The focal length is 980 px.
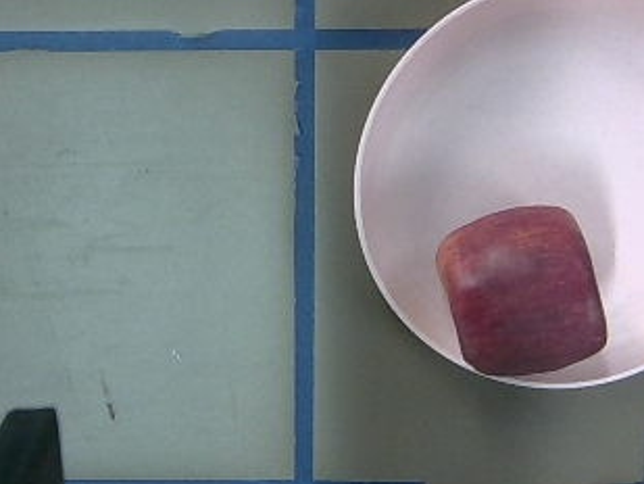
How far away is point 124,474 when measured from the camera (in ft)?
1.710

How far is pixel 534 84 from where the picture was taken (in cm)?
46.7

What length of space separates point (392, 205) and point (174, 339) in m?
0.132

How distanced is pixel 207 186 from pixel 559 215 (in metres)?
0.169

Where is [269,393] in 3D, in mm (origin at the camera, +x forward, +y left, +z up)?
(511, 27, -78)

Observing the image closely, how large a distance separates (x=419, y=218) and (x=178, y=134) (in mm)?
125

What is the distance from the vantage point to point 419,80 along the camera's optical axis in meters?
0.453

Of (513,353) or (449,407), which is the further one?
(449,407)

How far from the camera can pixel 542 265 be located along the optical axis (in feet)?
1.362

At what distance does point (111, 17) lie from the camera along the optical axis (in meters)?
0.458

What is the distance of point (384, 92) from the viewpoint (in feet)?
1.454

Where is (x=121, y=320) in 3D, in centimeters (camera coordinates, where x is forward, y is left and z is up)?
(49.8, 10.3, -4.0)

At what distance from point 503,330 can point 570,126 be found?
4.55 inches

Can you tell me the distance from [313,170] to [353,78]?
0.049 metres

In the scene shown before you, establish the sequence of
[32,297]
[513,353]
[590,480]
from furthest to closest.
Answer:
1. [590,480]
2. [32,297]
3. [513,353]

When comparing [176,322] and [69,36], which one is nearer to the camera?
[69,36]

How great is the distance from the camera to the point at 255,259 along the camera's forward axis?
1.612 ft

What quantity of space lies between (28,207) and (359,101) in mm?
173

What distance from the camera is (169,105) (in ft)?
1.542

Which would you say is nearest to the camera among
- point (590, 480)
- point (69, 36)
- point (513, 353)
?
point (513, 353)

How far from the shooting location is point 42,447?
0.134 metres

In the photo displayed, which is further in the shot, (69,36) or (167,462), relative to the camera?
(167,462)

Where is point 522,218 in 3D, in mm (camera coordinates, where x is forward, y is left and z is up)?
(432, -87, 11)
